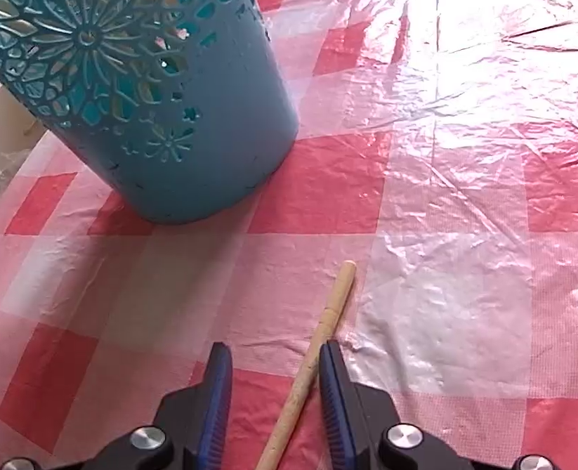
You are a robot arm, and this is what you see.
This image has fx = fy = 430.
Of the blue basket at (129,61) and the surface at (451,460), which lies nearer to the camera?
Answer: the surface at (451,460)
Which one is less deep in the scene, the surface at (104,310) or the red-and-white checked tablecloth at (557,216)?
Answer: the red-and-white checked tablecloth at (557,216)
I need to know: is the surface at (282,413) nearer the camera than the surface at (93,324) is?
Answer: yes
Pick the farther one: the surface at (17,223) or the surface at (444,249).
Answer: the surface at (17,223)
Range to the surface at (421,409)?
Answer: 4.3 inches
